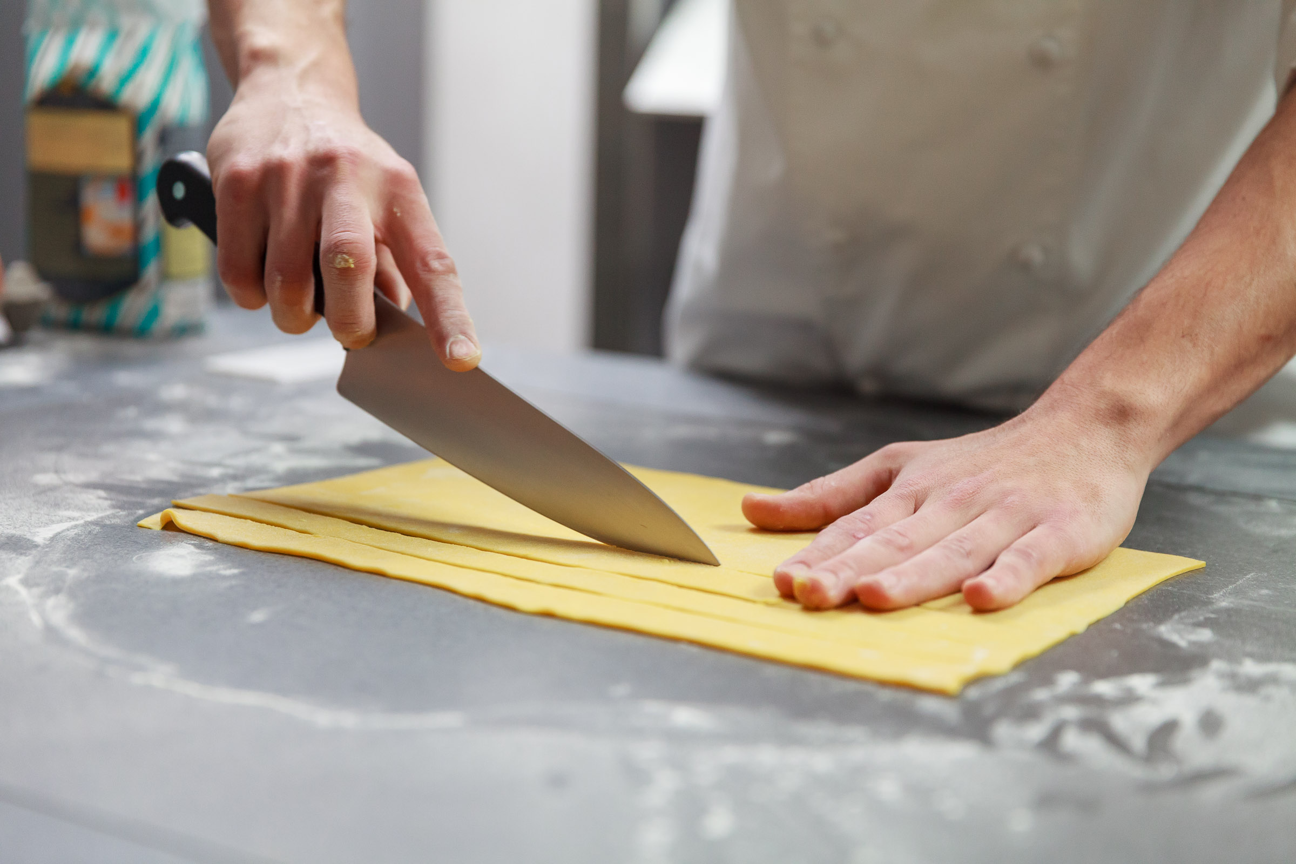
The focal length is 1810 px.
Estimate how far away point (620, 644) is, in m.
0.695
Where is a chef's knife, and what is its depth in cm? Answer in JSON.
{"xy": [473, 416], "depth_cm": 84.2}
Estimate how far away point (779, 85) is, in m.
1.138
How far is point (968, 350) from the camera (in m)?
1.154
